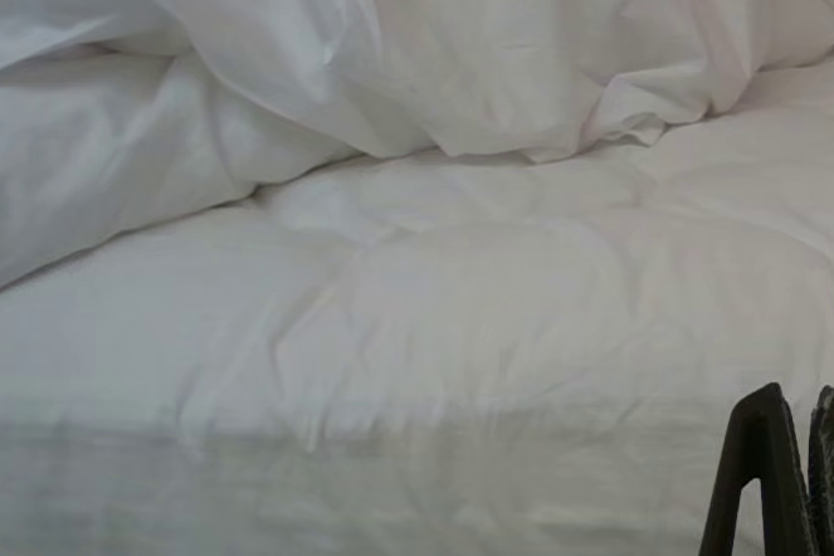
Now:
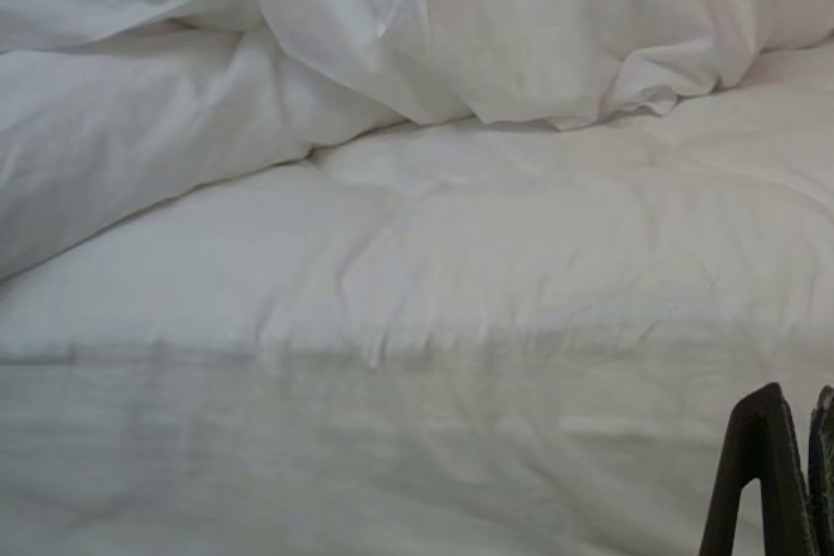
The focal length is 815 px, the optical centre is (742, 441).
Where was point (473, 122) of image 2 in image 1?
[438, 155]
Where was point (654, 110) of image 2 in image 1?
[640, 139]
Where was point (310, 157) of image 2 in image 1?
[253, 197]
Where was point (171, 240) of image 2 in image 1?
[82, 300]
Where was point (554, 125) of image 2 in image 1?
[528, 157]
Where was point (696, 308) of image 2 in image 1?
[683, 385]
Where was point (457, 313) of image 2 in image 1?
[407, 390]
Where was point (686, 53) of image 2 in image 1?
[674, 77]
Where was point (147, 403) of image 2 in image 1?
[52, 489]
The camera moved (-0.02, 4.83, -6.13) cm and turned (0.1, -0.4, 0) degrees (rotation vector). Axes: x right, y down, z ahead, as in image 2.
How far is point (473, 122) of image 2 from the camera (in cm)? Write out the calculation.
Same point in image 1: (438, 155)
Lens distortion: small
With the camera's turn undone = (438, 155) rotated by (-0.1, 0.4, 0) degrees = (445, 157)
Disparity in y = 157 − 122 = 35 px
Pixels from centre = 157 − 441 = -284 px
Depth = (focal length × move down − pixels from centre × move ahead) ÷ disparity = (815 × 4.83 − (-284) × (-6.13)) ÷ 35 = (3936.45 − 1740.92) ÷ 35 = 2195.53 ÷ 35 = 62.7 cm
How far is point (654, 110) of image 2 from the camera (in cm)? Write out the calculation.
Same point in image 1: (640, 139)
Lens distortion: small
With the camera's turn undone = (640, 139) rotated by (-0.1, 0.4, 0) degrees = (646, 141)
Disparity in y = 141 − 110 = 31 px
Pixels from centre = 141 − 441 = -300 px
Depth = (focal length × move down − pixels from centre × move ahead) ÷ disparity = (815 × 4.83 − (-300) × (-6.13)) ÷ 31 = (3936.45 − 1839) ÷ 31 = 2097.45 ÷ 31 = 67.7 cm
